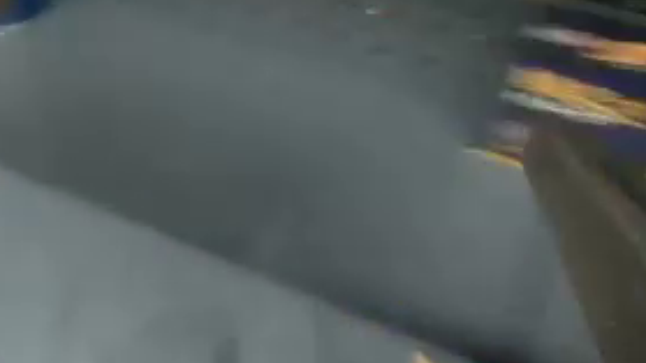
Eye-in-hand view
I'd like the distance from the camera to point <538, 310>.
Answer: 37.2 cm from the camera.
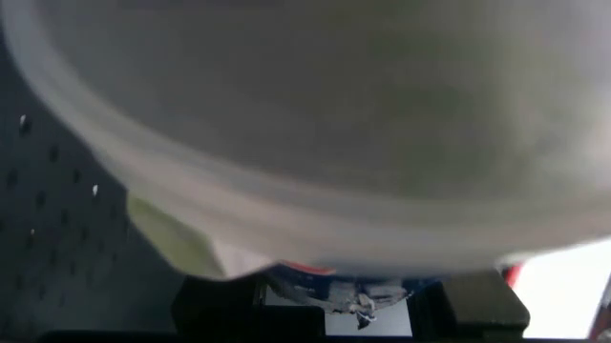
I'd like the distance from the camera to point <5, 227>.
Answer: 18.7 cm from the camera.
